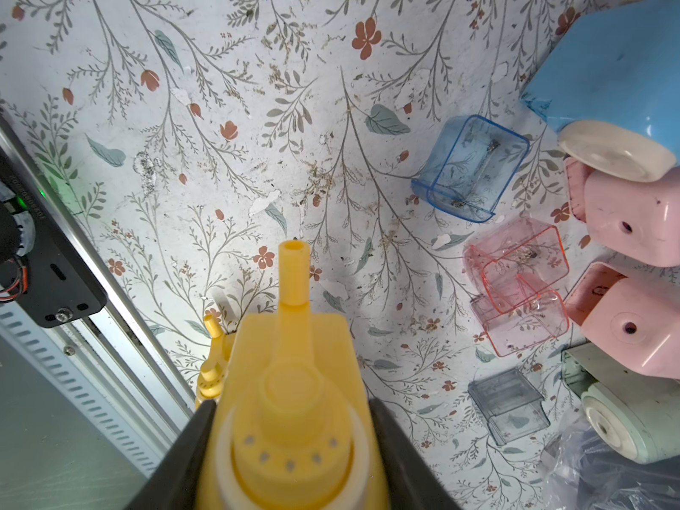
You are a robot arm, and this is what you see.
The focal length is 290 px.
### When you look at this picture and think about how far things are from the camera, which would you say is nearer, the point at (99, 155) or the point at (610, 347)?
The point at (99, 155).

### Need depth of the point at (348, 157) from the camera.
About 8.4 inches.

### The point at (96, 302) closer than 4 inches to the lens? Answer yes or no.
No.

### Quick one: depth of the point at (81, 306)?
About 8.9 inches.

